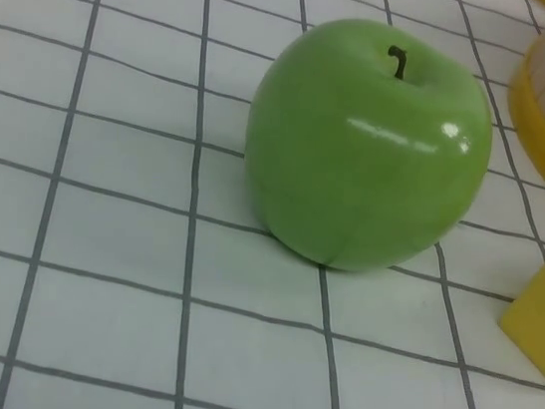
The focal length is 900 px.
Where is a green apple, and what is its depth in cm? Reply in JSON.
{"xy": [368, 129], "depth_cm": 26.3}
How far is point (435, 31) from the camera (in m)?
0.46
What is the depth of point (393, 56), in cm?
27.9
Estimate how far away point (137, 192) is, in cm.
30.5
